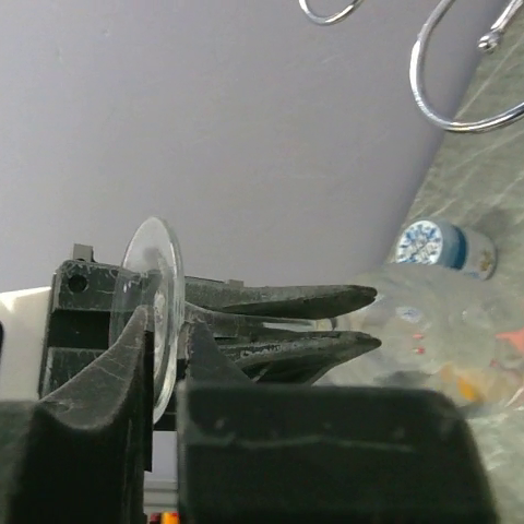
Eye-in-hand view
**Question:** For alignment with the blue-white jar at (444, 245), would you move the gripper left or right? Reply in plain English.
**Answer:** For the blue-white jar at (444, 245), it's right.

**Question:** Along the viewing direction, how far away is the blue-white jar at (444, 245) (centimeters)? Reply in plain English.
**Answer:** I'd say 45.5 cm.

